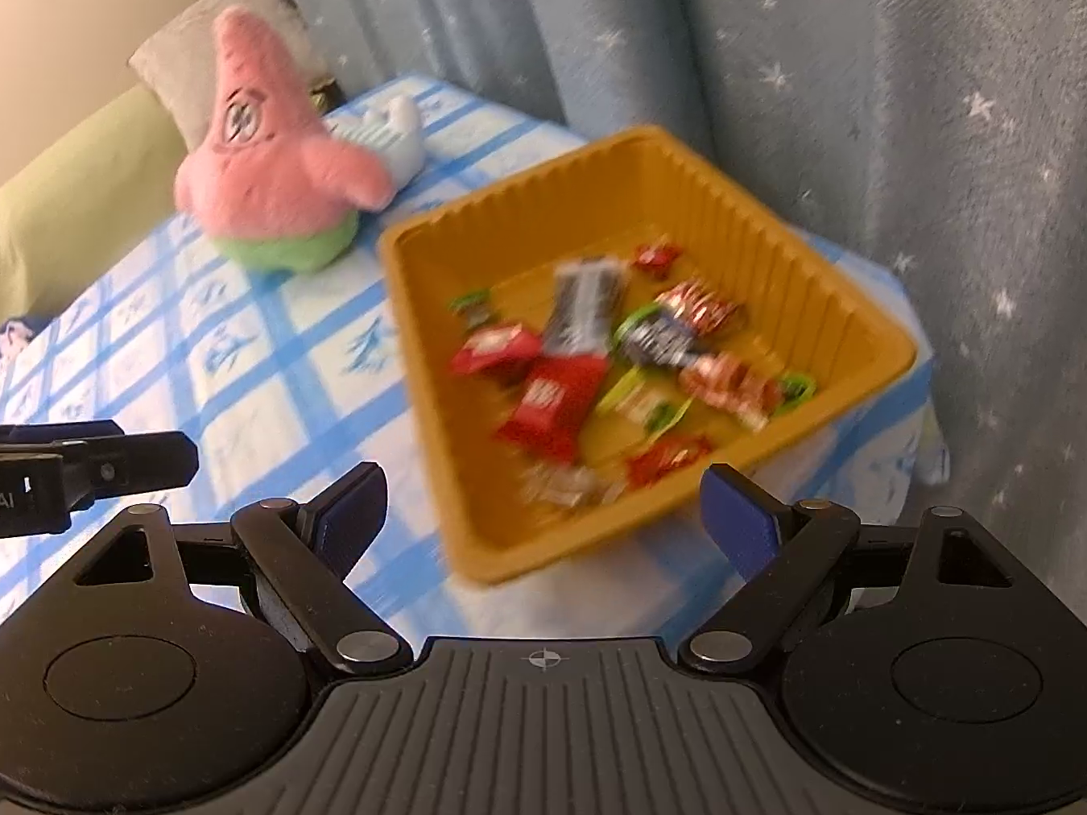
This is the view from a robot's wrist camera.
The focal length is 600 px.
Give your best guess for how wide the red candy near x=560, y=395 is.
About 36 millimeters.
